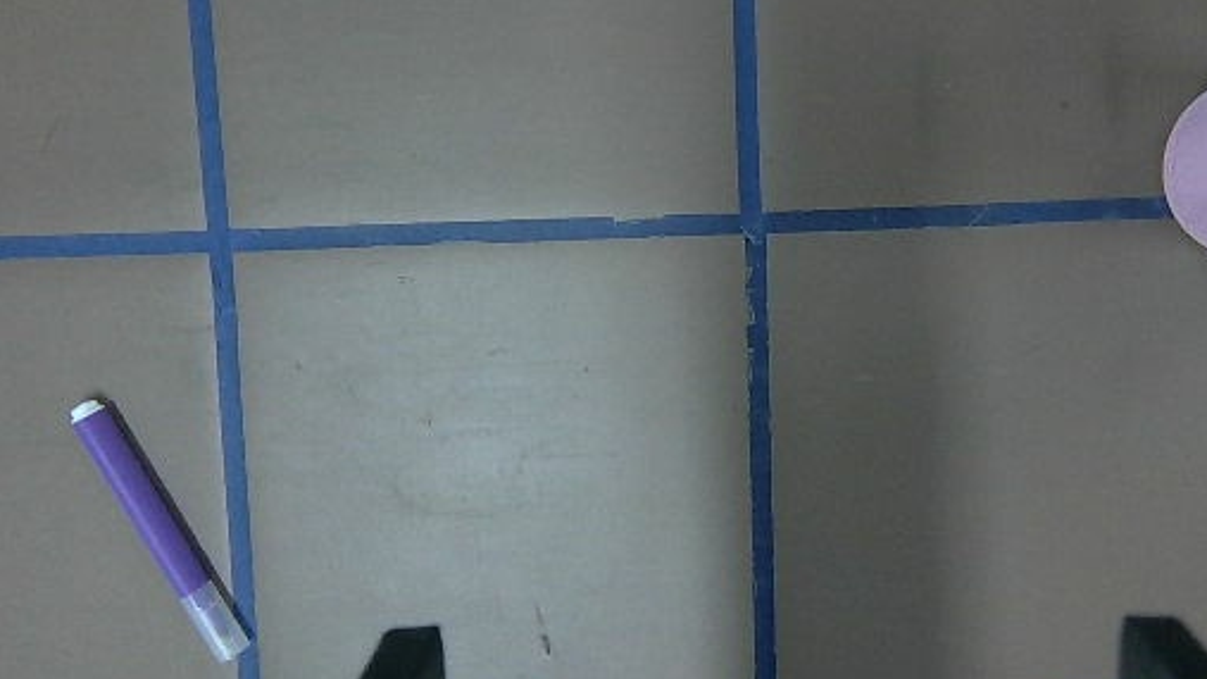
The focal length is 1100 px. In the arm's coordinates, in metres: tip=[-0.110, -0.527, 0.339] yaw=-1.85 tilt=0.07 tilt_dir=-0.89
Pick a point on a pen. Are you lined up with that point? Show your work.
Pen: pixel (94, 422)
Spot straight below the gripper: (692, 334)
Gap right in the image ≈ -0.272 m
Gap up in the image ≈ -0.032 m
Image right, in the arm's axes = (cos(yaw), sin(yaw)) = (cos(-1.85), sin(-1.85)) = (-0.276, -0.961)
Image up, in the arm's axes = (-sin(yaw), cos(yaw)) = (0.961, -0.276)
Move = gap right × image right + gap up × image up = -0.272 × (-0.276, -0.961) + (-0.032) × (0.961, -0.276) = (0.044, 0.270) m
New position = tip + move = (-0.110, -0.527) + (0.044, 0.270) = (-0.066, -0.257) m
Distance to move = √(0.044² + 0.270²) = 0.274 m
Lined up (within 0.02 m)? 0.274 ≥ 0.02, so no
